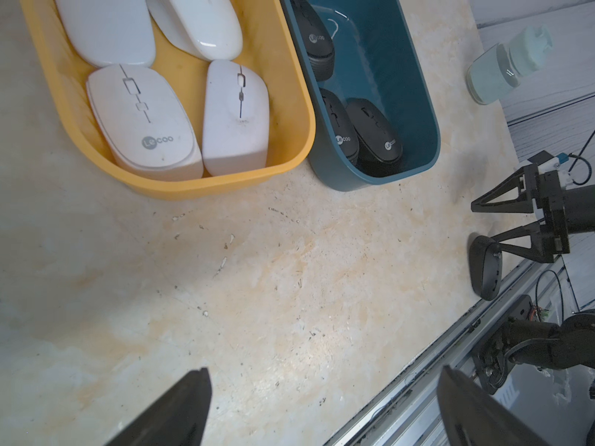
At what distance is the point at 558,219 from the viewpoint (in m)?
0.293

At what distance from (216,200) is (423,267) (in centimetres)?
28.3

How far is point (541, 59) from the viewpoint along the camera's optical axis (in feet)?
1.286

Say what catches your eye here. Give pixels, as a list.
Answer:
- yellow box (221, 185)

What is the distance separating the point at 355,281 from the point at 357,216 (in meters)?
0.073

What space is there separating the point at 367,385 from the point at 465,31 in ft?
2.131

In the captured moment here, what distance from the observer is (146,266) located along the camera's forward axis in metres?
0.202

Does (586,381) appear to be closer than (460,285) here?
No

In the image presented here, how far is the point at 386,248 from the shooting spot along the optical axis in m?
0.313

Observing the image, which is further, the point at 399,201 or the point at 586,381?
the point at 586,381

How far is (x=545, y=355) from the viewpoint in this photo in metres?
0.320

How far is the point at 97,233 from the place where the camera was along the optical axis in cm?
19.4

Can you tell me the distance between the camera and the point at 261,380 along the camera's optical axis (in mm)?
222

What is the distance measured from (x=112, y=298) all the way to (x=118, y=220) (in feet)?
0.175

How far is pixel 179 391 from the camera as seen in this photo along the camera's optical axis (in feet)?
0.260

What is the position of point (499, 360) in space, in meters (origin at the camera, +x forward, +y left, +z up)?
(0.353, -0.311, -0.198)

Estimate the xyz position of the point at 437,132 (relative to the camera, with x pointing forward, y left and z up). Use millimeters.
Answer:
(293, -170, 102)

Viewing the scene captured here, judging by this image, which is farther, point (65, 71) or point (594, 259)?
point (594, 259)
